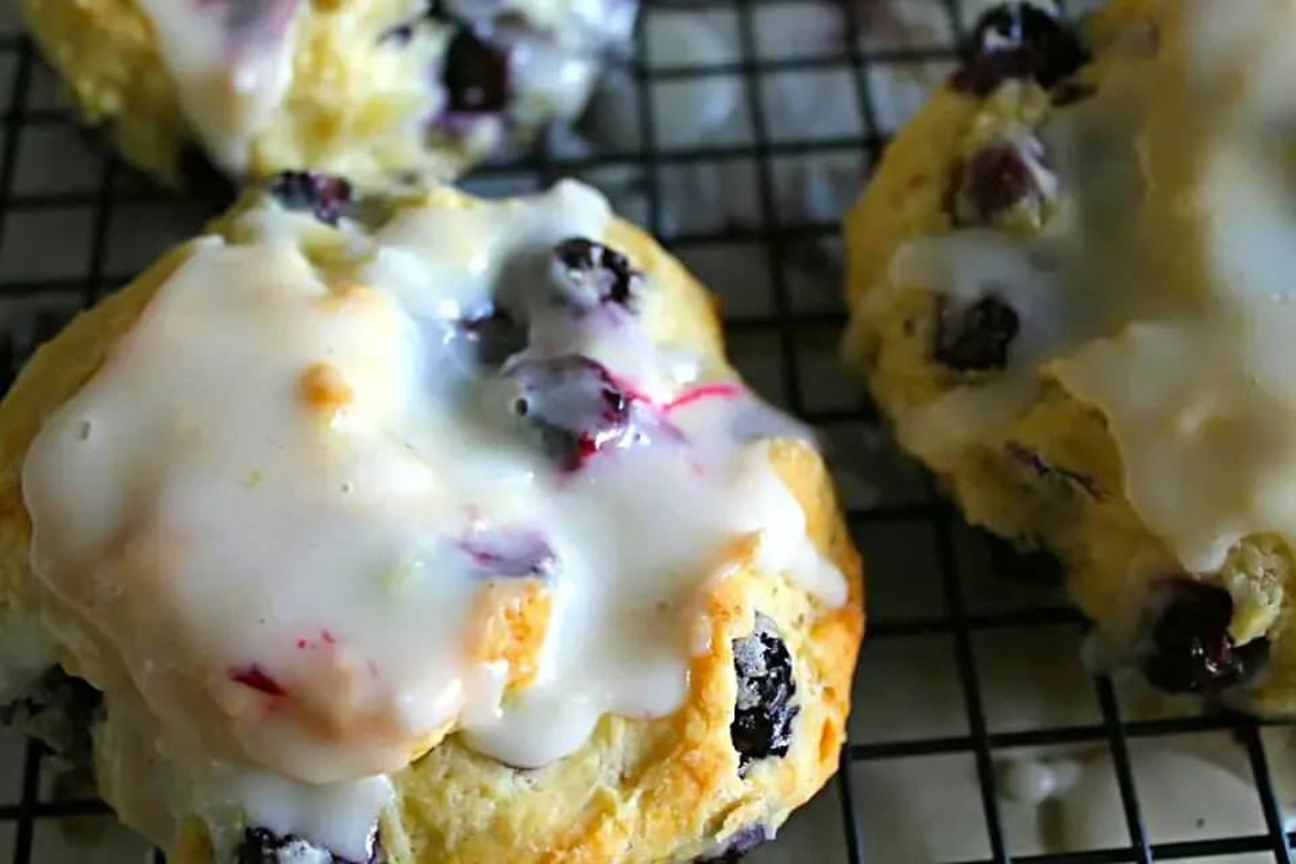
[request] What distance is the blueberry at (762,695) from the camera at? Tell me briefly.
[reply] Looks like 21.9 cm.
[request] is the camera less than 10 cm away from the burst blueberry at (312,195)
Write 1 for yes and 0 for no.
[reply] 0
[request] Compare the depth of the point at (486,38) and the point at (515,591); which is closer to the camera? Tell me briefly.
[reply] the point at (515,591)
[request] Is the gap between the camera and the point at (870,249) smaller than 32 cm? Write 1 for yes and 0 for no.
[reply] 1
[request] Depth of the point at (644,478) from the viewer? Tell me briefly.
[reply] Estimated at 22.3 cm.
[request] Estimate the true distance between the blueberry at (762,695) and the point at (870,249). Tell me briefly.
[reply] 5.0 cm
